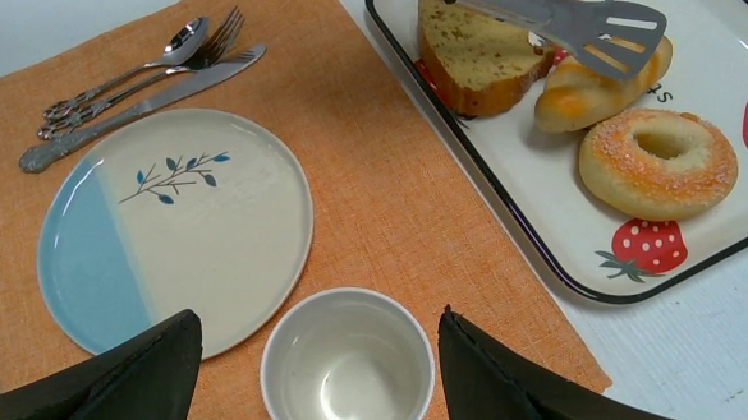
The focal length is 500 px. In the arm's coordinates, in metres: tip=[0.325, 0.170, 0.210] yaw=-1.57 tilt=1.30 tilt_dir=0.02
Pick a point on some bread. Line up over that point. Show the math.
Bread: at (481, 59)
Where the gripper would land: (350, 407)
Gap right in the picture: about 0.103 m
Gap up in the picture: about 0.258 m
Picture right, in the arm's axes = (cos(yaw), sin(yaw)) = (cos(-1.57), sin(-1.57)) = (0.001, -1.000)
Picture up, in the arm's axes = (-sin(yaw), cos(yaw)) = (1.000, 0.001)
Move = gap right * picture right + gap up * picture up = 0.103 * (0.001, -1.000) + 0.258 * (1.000, 0.001) = (0.258, -0.103) m
Target = tip + move = (0.325, 0.170) + (0.258, -0.103) = (0.583, 0.067) m
Distance to move = sqrt(0.258^2 + (-0.103)^2) = 0.278 m
Lined up to begin with (within 0.02 m)? 0.278 >= 0.02, so no
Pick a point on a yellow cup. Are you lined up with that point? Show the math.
Yellow cup: at (347, 363)
Where the gripper would land: (350, 407)
Gap right in the picture: about -0.002 m
Gap up in the picture: about 0.027 m
Picture right, in the arm's axes = (cos(yaw), sin(yaw)) = (cos(-1.57), sin(-1.57)) = (0.001, -1.000)
Picture up, in the arm's axes = (-sin(yaw), cos(yaw)) = (1.000, 0.001)
Move = gap right * picture right + gap up * picture up = -0.002 * (0.001, -1.000) + 0.027 * (1.000, 0.001) = (0.027, 0.002) m
Target = tip + move = (0.325, 0.170) + (0.027, 0.002) = (0.352, 0.172) m
Distance to move = sqrt(0.027^2 + 0.002^2) = 0.027 m
Lined up (within 0.02 m)? 0.027 >= 0.02, so no
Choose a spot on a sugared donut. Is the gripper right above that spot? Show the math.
Sugared donut: at (656, 164)
Where the gripper would land: (350, 407)
Gap right in the picture: about 0.205 m
Gap up in the picture: about 0.150 m
Picture right, in the arm's axes = (cos(yaw), sin(yaw)) = (cos(-1.57), sin(-1.57)) = (0.001, -1.000)
Picture up, in the arm's axes = (-sin(yaw), cos(yaw)) = (1.000, 0.001)
Move = gap right * picture right + gap up * picture up = 0.205 * (0.001, -1.000) + 0.150 * (1.000, 0.001) = (0.150, -0.205) m
Target = tip + move = (0.325, 0.170) + (0.150, -0.205) = (0.475, -0.035) m
Distance to move = sqrt(0.150^2 + (-0.205)^2) = 0.254 m
Lined up (within 0.02 m)? 0.254 >= 0.02, so no
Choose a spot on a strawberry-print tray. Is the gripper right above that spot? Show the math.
Strawberry-print tray: at (611, 257)
Where the gripper would land: (350, 407)
Gap right in the picture: about 0.181 m
Gap up in the picture: about 0.100 m
Picture right, in the arm's axes = (cos(yaw), sin(yaw)) = (cos(-1.57), sin(-1.57)) = (0.001, -1.000)
Picture up, in the arm's axes = (-sin(yaw), cos(yaw)) = (1.000, 0.001)
Move = gap right * picture right + gap up * picture up = 0.181 * (0.001, -1.000) + 0.100 * (1.000, 0.001) = (0.100, -0.181) m
Target = tip + move = (0.325, 0.170) + (0.100, -0.181) = (0.425, -0.011) m
Distance to move = sqrt(0.100^2 + (-0.181)^2) = 0.207 m
Lined up (within 0.02 m)? 0.207 >= 0.02, so no
